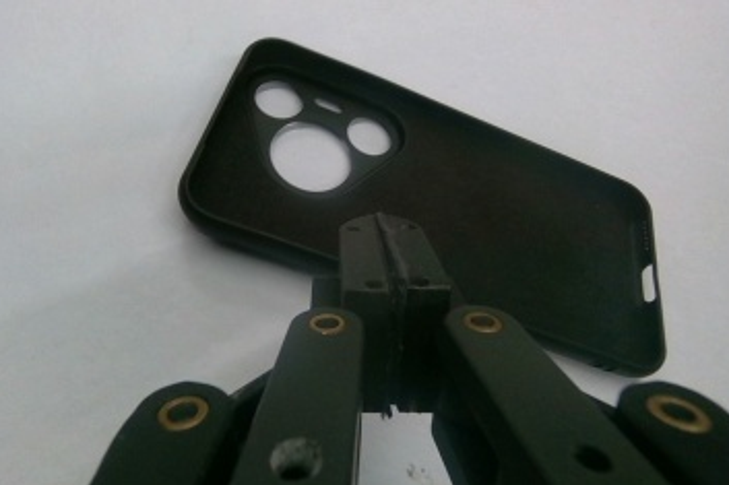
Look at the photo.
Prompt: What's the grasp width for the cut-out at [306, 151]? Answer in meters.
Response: about 0.028 m

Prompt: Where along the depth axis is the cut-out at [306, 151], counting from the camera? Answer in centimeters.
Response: about 16.0 cm

